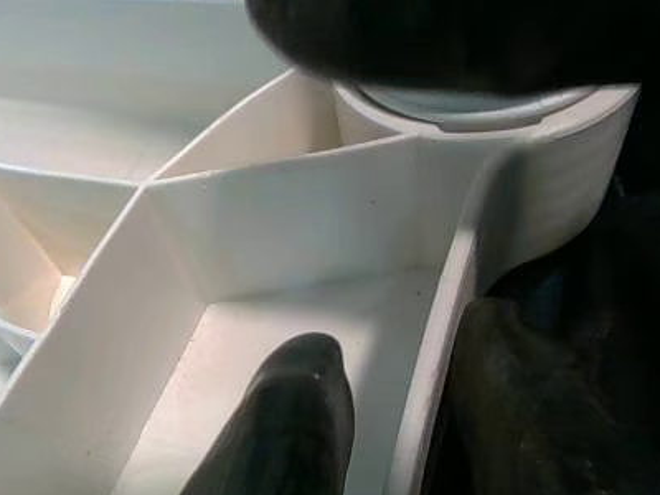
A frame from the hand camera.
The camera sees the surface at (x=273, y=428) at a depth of 7 cm.
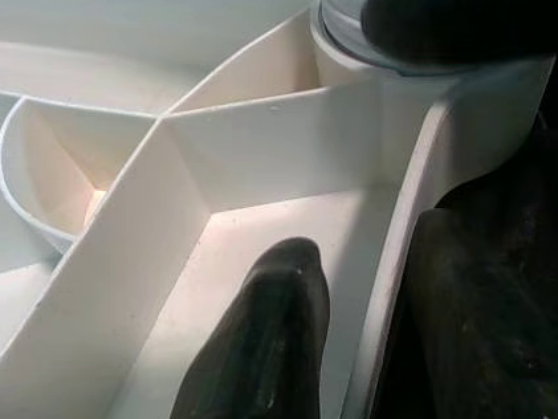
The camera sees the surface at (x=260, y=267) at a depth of 8 cm.
